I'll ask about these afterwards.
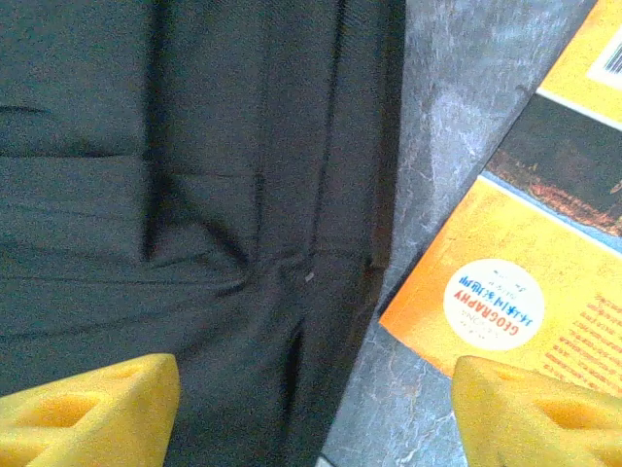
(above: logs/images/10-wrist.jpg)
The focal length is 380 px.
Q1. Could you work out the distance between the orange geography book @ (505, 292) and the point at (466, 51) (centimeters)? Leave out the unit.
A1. 14

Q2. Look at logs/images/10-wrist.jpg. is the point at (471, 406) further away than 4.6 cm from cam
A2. Yes.

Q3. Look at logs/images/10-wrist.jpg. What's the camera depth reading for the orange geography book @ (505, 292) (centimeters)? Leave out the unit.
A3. 20

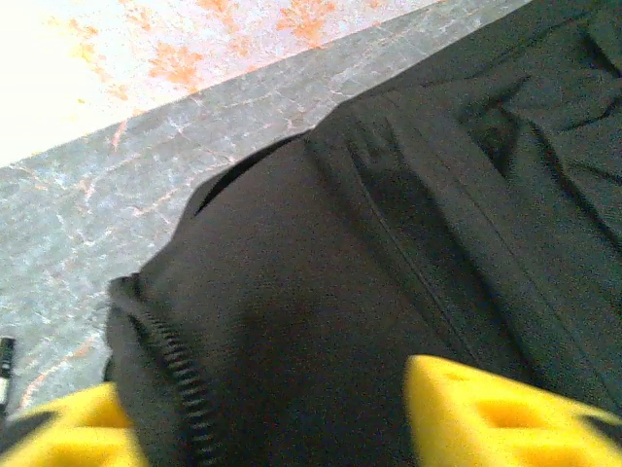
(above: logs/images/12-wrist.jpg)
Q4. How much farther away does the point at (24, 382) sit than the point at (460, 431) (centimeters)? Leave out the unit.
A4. 28

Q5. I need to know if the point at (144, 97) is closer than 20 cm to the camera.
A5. No.

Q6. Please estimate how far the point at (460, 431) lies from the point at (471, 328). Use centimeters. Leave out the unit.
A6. 13

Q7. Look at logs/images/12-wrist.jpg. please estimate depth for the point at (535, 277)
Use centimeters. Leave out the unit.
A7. 17

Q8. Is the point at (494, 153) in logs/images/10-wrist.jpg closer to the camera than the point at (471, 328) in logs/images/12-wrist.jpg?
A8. No.

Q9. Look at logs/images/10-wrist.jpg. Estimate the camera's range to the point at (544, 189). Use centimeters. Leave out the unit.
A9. 20

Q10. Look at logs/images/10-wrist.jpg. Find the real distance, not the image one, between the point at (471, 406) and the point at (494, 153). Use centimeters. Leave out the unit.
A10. 16

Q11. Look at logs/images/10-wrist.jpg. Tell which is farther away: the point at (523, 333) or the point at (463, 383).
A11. point at (523, 333)

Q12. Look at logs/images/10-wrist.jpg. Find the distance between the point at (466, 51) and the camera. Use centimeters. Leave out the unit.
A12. 22

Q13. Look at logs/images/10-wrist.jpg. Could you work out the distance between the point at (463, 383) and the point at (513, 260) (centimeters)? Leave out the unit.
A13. 14

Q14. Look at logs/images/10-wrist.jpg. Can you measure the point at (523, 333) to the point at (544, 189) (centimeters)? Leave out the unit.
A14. 8

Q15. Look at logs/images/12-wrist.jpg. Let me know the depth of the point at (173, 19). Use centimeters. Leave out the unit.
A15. 35

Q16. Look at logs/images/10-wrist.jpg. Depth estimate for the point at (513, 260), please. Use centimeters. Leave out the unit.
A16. 20

